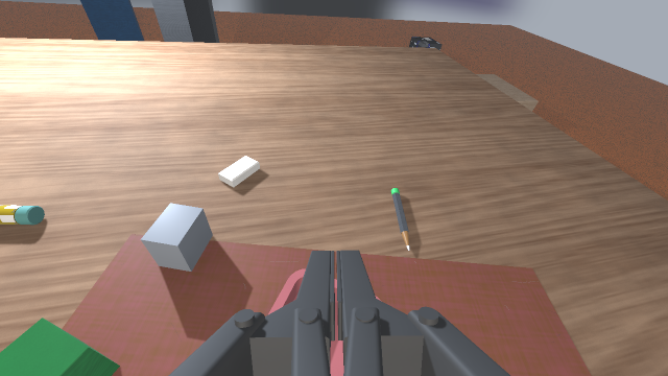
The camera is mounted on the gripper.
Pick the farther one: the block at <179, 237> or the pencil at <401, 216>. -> the pencil
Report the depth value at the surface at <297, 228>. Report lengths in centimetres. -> 29.0cm
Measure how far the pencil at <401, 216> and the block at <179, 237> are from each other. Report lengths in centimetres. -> 21.9cm
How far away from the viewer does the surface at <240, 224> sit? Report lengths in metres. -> 0.287m
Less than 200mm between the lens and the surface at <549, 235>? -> no
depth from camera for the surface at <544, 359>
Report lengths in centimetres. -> 21.5cm
